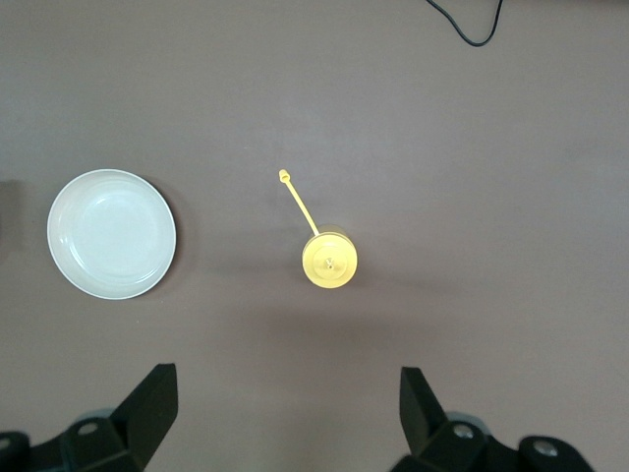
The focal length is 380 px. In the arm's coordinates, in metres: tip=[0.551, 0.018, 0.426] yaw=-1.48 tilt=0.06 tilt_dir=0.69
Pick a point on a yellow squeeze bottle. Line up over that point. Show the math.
Yellow squeeze bottle: at (329, 258)
Where the gripper would land: (312, 274)
Offset right in the image ~ 0.020 m
Offset up in the image ~ 0.019 m
Image right, in the arm's axes = (cos(yaw), sin(yaw)) = (cos(-1.48), sin(-1.48)) = (0.091, -0.996)
Image up, in the arm's axes = (-sin(yaw), cos(yaw)) = (0.996, 0.091)
Move = offset right * image right + offset up * image up = 0.020 * (0.091, -0.996) + 0.019 * (0.996, 0.091) = (0.021, -0.018) m
Target = tip + move = (0.551, 0.018) + (0.021, -0.018) = (0.572, 0.000) m
Length of the move = sqrt(0.021**2 + (-0.018)**2) = 0.028 m
Already lined up (within 0.02 m)? 0.028 >= 0.02, so no
